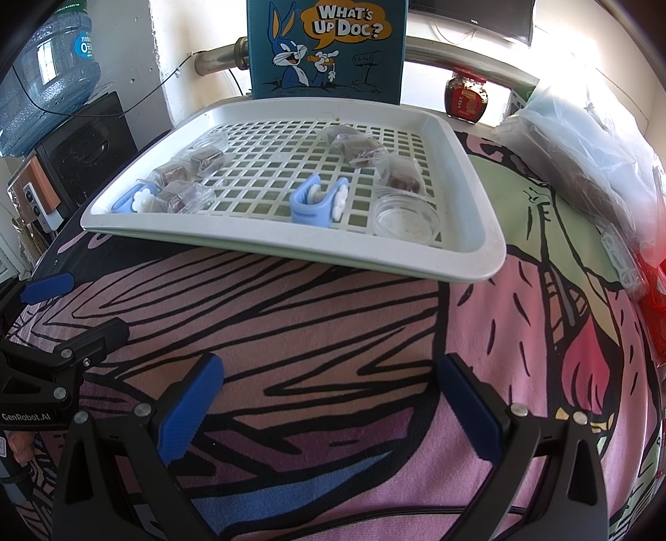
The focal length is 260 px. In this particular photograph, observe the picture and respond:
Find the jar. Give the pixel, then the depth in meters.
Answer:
(465, 96), 0.330 meters

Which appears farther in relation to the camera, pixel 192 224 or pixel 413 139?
pixel 413 139

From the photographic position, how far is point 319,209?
135mm

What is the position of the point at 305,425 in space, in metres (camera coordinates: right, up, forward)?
(-0.011, -0.065, 0.095)

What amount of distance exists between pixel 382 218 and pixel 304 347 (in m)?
0.090

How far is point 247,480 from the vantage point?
77mm

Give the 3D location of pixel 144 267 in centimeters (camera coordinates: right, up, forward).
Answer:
(-13.5, 0.4, 14.9)

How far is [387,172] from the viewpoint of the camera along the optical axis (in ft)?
0.559

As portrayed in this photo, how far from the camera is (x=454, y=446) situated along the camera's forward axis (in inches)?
3.33

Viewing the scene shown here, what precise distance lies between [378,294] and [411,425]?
0.229 feet

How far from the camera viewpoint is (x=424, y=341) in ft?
0.390

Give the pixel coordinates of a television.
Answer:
(471, 13)

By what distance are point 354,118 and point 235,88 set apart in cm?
50.2

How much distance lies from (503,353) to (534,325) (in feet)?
0.116

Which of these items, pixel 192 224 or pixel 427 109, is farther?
pixel 427 109

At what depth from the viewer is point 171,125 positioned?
383 millimetres

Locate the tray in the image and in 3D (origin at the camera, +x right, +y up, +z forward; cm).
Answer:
(479, 232), at (7.9, 2.1, 12.2)

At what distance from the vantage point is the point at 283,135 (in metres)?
0.247

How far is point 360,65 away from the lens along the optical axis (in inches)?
12.26

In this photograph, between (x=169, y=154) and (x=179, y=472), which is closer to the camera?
(x=179, y=472)
